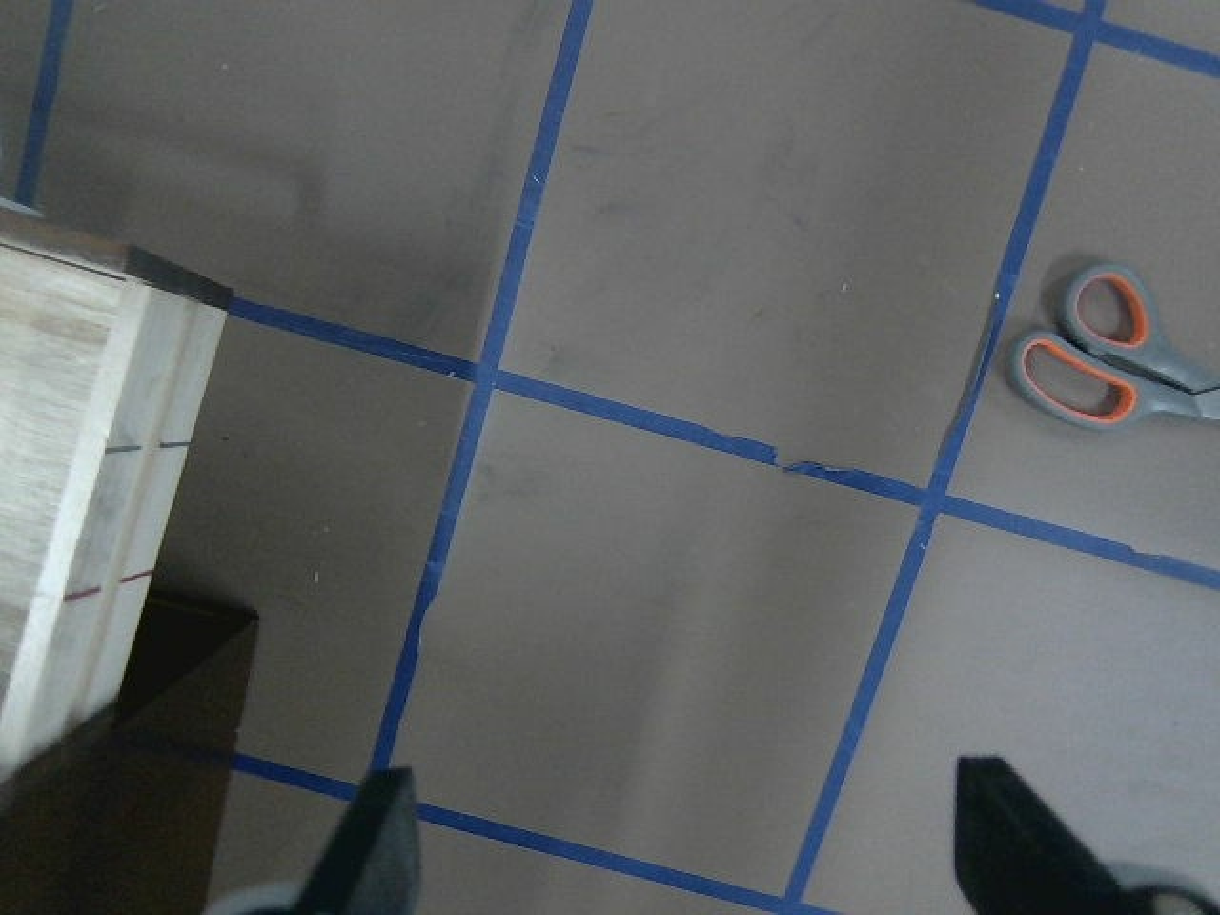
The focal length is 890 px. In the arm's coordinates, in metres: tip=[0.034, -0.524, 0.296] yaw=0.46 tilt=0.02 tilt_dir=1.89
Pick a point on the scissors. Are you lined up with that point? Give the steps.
Scissors: at (1150, 380)
Where the gripper would land: (640, 524)
Gap right in the image ~ 0.255 m
Gap up in the image ~ 0.069 m
Image right, in the arm's axes = (cos(yaw), sin(yaw)) = (cos(0.46), sin(0.46)) = (0.896, 0.444)
Image up, in the arm's axes = (-sin(yaw), cos(yaw)) = (-0.444, 0.896)
Move = gap right * image right + gap up * image up = 0.255 * (0.896, 0.444) + 0.069 * (-0.444, 0.896) = (0.198, 0.175) m
New position = tip + move = (0.034, -0.524) + (0.198, 0.175) = (0.232, -0.349) m
Distance to move = sqrt(0.198**2 + 0.175**2) = 0.264 m
Lined up (within 0.02 m)? 0.264 >= 0.02, so no
